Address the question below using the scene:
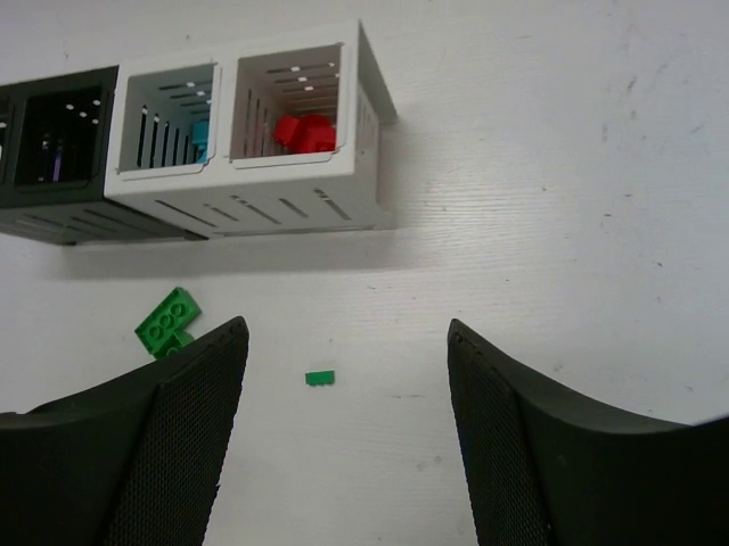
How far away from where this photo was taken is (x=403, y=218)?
0.392 metres

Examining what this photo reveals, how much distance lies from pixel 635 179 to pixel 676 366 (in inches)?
5.74

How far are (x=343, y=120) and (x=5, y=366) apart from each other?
483mm

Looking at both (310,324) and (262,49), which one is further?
(310,324)

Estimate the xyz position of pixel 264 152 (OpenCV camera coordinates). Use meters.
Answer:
(-0.076, -0.097, 0.340)

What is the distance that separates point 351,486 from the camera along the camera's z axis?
372 mm

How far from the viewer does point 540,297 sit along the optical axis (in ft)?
1.161

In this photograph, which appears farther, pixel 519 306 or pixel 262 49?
pixel 519 306

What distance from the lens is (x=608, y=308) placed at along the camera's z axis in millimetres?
340

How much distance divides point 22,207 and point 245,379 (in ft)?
0.737

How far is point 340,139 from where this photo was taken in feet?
0.896

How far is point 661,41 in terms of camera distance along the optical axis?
35.6cm

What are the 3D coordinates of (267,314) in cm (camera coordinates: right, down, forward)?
(-9.1, 3.2, 41.4)

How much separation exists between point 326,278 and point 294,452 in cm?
15.6

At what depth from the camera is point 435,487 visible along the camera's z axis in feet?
1.165

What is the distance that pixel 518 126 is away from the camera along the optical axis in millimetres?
377

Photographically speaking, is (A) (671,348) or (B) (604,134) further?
(B) (604,134)

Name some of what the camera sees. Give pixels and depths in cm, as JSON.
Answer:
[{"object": "small green brick", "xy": [321, 378], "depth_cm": 38.5}]
